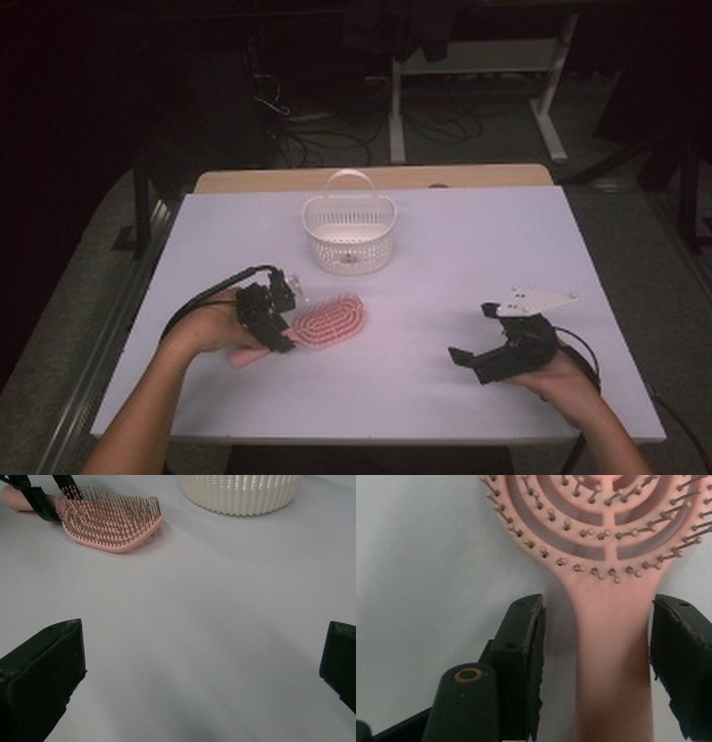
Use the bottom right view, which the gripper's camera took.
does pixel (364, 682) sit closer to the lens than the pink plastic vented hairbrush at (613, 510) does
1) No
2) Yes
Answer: 1
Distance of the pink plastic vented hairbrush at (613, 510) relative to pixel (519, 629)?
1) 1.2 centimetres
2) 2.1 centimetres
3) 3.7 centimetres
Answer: 3
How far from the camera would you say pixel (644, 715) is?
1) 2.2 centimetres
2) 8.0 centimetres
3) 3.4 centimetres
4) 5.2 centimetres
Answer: 2
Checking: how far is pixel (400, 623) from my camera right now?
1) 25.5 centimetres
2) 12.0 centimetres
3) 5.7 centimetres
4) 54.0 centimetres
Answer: 2
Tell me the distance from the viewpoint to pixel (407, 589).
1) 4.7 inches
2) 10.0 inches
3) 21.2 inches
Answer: 1
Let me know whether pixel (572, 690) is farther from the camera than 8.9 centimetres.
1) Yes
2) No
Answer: 1
